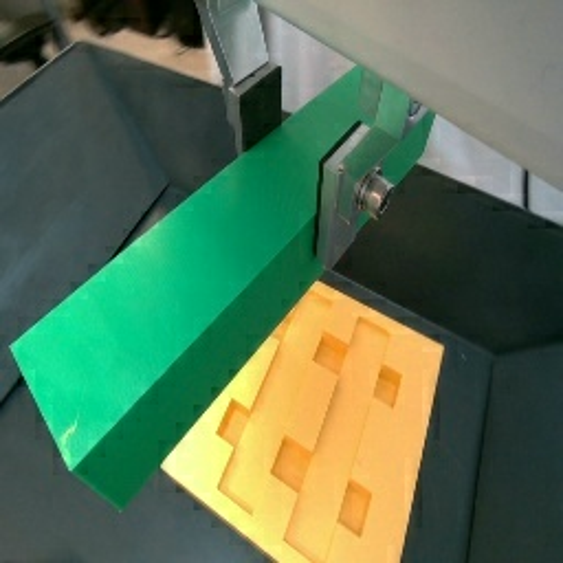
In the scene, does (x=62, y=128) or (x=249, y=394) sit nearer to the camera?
(x=249, y=394)

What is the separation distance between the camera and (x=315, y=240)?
0.129 m

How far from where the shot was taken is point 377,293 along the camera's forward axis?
0.489 metres

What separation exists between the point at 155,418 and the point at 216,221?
0.052m

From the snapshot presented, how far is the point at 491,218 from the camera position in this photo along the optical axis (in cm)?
36.2

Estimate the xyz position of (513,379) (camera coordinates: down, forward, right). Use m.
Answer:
(0.087, 0.401, 0.281)

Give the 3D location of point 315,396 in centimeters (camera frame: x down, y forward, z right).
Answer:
(9.4, 37.0, 4.4)

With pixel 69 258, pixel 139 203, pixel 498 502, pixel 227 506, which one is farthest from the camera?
pixel 139 203

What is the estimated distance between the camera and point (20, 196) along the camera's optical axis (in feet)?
1.506

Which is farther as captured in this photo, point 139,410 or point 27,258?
point 27,258

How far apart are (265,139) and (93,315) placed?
0.082m

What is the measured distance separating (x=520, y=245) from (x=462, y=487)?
20.7cm

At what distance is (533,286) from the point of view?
0.373 meters

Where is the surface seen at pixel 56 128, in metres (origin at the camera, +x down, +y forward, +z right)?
(-0.165, 0.491, -0.317)

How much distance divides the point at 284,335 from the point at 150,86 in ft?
1.100

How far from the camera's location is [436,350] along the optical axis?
39.0cm

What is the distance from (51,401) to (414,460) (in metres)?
0.337

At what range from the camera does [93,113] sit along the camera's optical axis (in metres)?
0.522

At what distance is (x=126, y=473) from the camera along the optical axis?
0.096 m

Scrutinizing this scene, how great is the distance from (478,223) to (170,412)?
0.377m

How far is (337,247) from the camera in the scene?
127mm

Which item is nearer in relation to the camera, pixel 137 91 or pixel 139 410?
pixel 139 410

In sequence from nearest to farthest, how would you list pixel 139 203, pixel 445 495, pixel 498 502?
pixel 498 502 < pixel 445 495 < pixel 139 203
